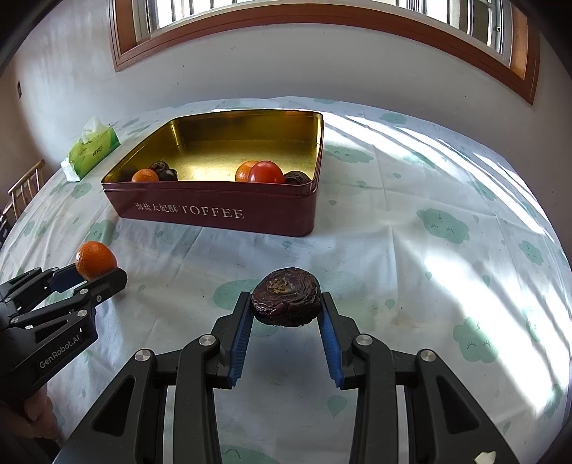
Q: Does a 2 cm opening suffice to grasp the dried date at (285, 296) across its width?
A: No
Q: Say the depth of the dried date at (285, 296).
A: Roughly 10.4 cm from the viewpoint.
